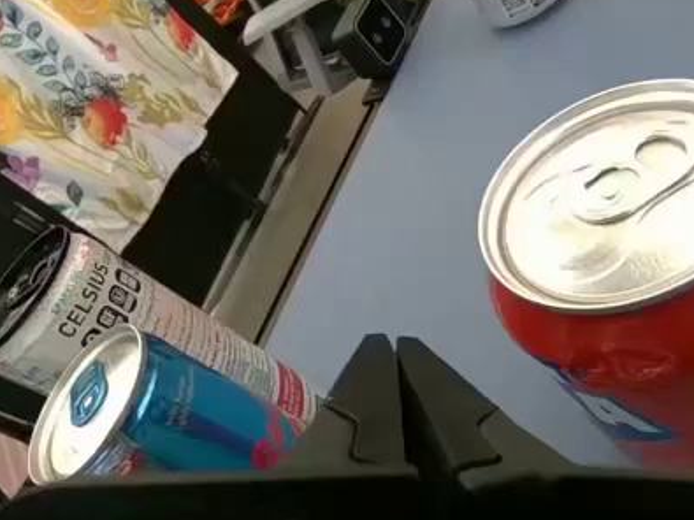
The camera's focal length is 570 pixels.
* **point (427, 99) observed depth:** 40.7 cm
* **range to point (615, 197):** 10.5 cm
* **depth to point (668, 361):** 9.8 cm
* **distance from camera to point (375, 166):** 40.3 cm
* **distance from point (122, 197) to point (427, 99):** 73.3 cm
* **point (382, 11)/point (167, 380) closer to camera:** Point (167, 380)
